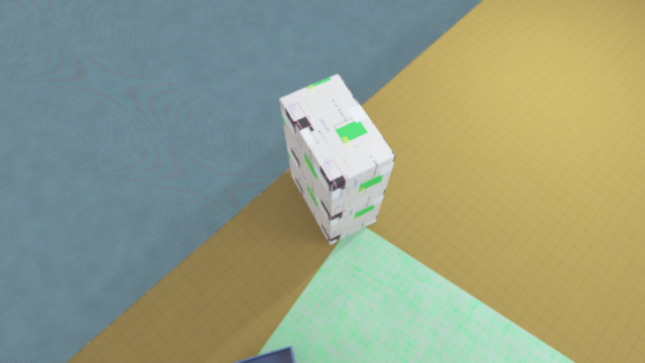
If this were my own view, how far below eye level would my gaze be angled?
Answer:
63°
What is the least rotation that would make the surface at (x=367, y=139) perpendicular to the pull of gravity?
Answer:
0°
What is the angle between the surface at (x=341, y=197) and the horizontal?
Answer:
90°
